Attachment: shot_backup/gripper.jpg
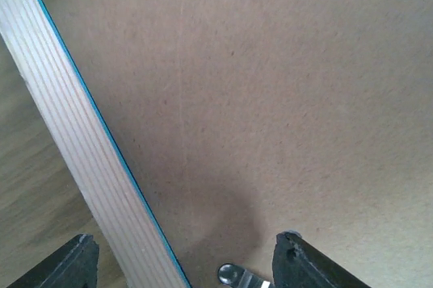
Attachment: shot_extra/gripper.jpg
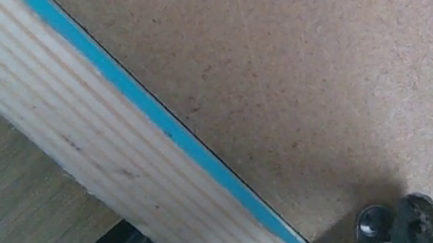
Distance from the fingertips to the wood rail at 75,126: 2 inches.
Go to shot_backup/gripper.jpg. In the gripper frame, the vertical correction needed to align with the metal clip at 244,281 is 1 inch down.
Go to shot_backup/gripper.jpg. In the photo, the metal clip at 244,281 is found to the right of the gripper.
